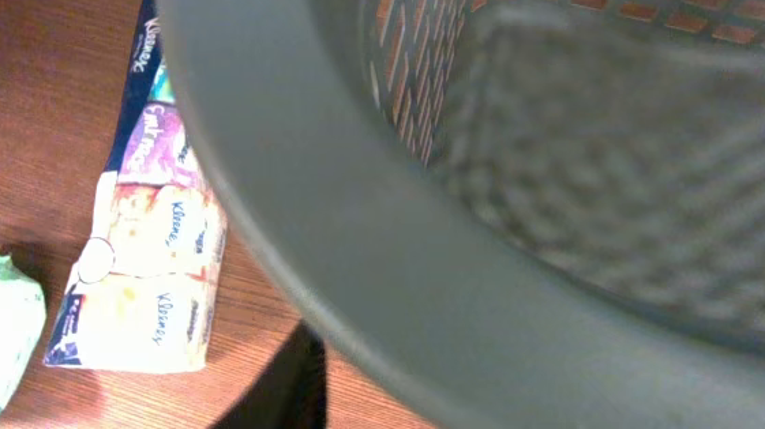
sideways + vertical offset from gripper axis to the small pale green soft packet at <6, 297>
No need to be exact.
Left by 24cm / down by 11cm
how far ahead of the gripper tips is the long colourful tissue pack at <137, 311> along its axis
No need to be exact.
12cm
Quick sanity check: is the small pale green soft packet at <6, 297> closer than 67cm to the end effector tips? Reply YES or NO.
YES
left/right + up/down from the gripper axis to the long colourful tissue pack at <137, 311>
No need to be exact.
Left by 15cm / down by 10cm
